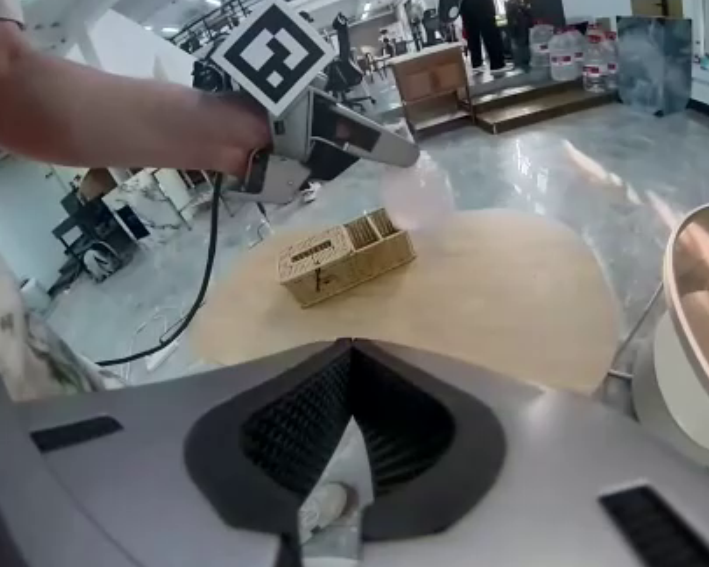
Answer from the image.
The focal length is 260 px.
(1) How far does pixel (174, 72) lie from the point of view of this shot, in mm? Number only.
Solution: 3084
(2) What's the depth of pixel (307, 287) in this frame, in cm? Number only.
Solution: 63.4
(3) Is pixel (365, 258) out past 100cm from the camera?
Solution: No
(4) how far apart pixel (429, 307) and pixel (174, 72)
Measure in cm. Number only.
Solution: 546.0
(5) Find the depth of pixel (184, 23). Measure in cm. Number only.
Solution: 462.8
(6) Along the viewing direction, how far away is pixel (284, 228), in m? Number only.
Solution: 2.052
